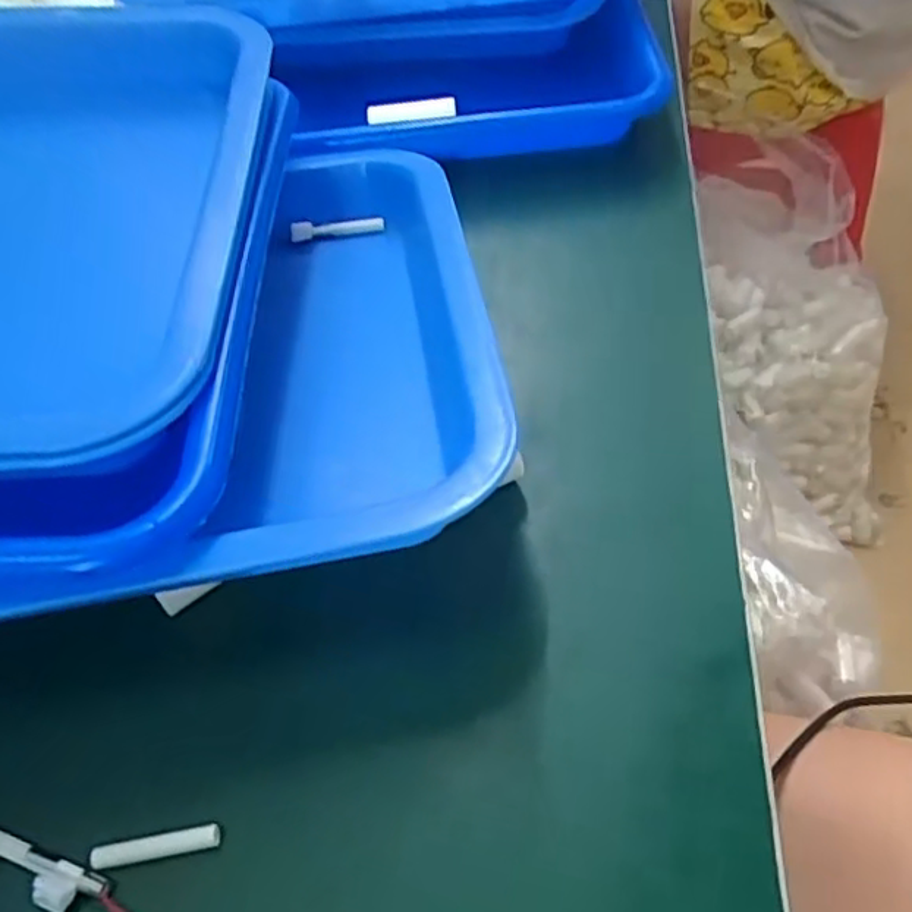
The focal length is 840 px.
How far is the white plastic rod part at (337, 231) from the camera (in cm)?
35.3
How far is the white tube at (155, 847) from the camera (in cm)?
20.7
